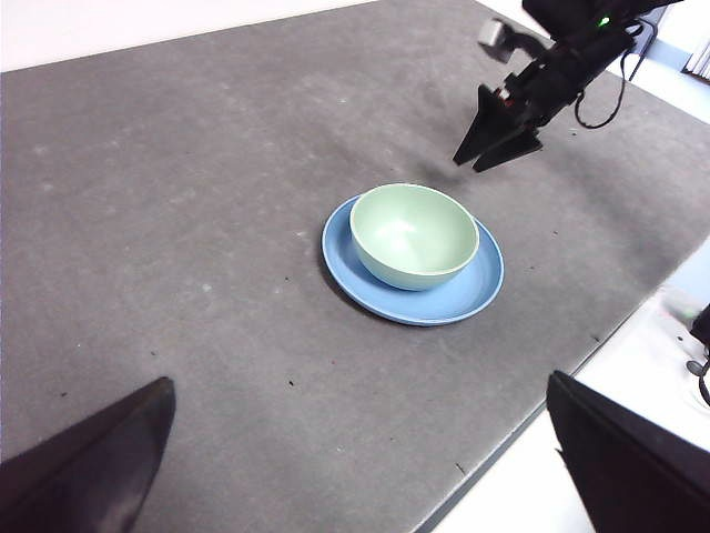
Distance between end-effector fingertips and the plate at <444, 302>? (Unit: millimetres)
408 millimetres in a straight line.
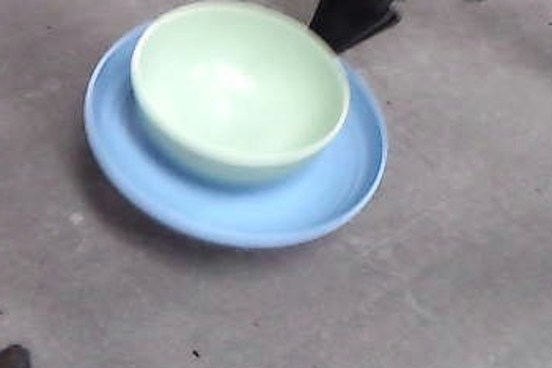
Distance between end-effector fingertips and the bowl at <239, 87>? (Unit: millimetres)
427 millimetres in a straight line.
